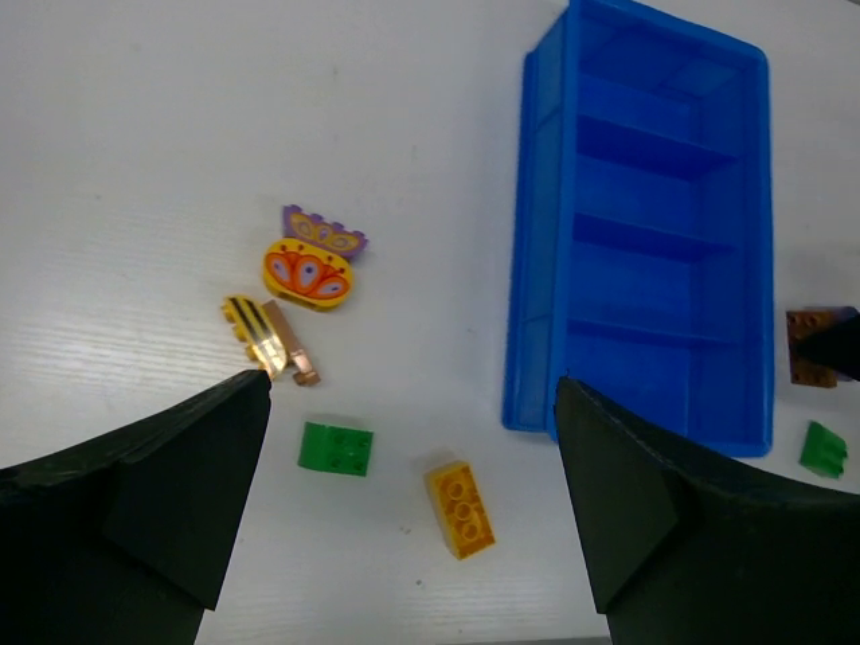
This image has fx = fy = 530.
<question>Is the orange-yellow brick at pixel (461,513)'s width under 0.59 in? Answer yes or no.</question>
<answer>no</answer>
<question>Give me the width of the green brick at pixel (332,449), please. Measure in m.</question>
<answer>The estimated width of the green brick at pixel (332,449) is 0.032 m.</answer>
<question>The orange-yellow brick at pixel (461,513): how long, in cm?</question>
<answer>Lengthwise, the orange-yellow brick at pixel (461,513) comes in at around 6.9 cm.</answer>
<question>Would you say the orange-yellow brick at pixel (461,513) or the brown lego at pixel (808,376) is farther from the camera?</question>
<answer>Checking the orange-yellow brick at pixel (461,513) against the brown lego at pixel (808,376), the farther from the camera turns out to be the brown lego.</answer>
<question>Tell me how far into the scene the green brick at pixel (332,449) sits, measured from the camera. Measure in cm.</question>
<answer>Relative to the camera, the green brick at pixel (332,449) sits at a depth of 36.7 cm.</answer>
